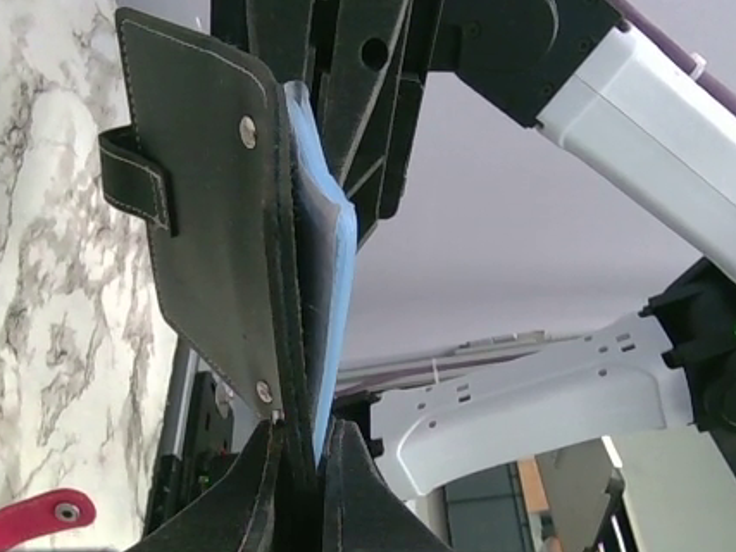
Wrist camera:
I want to know the distance between the gripper fingertips and the black card holder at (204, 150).
Options: 2.6 inches | 0.8 inches | 1.2 inches | 1.8 inches
2.6 inches
